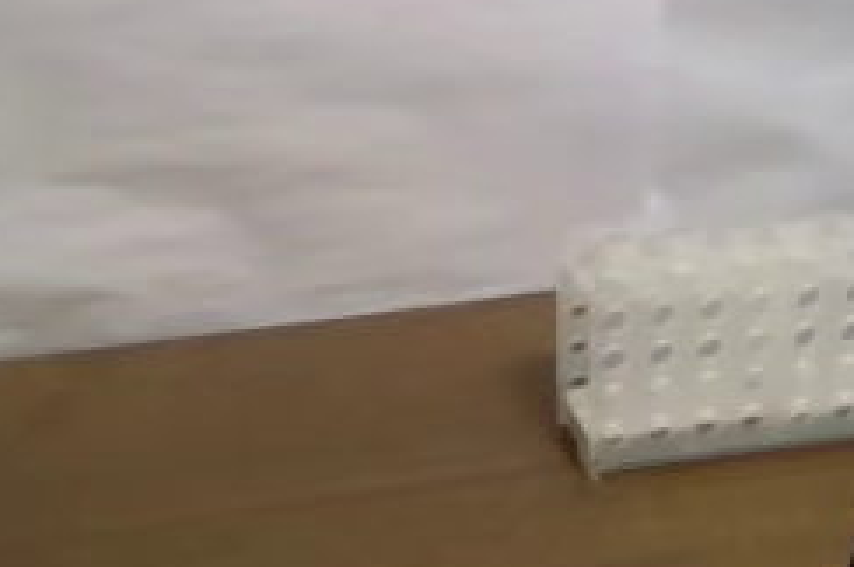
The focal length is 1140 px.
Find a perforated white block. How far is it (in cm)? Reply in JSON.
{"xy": [771, 337], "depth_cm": 51.0}
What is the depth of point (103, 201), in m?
0.637
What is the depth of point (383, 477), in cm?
53.4
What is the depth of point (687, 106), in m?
0.665
